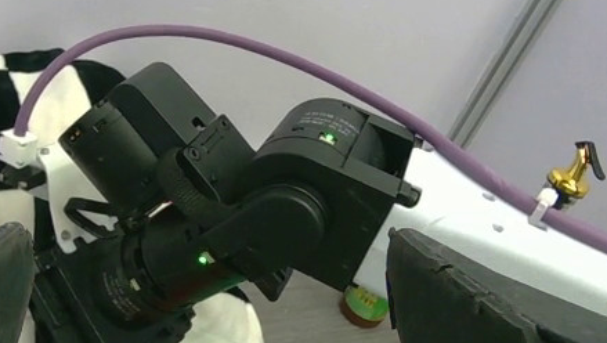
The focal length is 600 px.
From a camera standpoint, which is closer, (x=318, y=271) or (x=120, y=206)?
(x=318, y=271)

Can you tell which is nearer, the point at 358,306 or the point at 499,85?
the point at 358,306

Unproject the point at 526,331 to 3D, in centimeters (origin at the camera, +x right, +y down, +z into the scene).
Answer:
(3.1, 2.3, 9.0)

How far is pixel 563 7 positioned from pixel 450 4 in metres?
0.170

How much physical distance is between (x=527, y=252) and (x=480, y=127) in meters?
0.830

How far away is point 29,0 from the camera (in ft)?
2.056

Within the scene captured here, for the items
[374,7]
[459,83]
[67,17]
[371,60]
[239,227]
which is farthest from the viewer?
[459,83]

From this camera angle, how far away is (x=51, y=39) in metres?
0.664

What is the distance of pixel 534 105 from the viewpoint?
3.150 ft

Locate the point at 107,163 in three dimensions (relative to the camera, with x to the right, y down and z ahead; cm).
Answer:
(-9.7, -0.4, 28.6)

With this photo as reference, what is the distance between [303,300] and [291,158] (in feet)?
1.548

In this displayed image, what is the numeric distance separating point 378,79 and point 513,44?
22.3 cm

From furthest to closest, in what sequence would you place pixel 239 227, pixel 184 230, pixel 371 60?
pixel 371 60, pixel 184 230, pixel 239 227

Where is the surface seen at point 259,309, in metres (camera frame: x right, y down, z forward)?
(-0.051, 0.153, 0.664)

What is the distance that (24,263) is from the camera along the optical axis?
0.137 meters

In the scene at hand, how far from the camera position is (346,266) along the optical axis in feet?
0.874

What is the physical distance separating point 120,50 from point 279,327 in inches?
14.89

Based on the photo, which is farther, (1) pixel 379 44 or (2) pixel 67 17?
(1) pixel 379 44

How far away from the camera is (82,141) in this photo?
0.930 feet

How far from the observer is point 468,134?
3.468ft

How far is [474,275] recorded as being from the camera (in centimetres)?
11.5

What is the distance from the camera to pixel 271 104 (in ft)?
2.834

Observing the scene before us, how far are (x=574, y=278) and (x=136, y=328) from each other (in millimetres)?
230
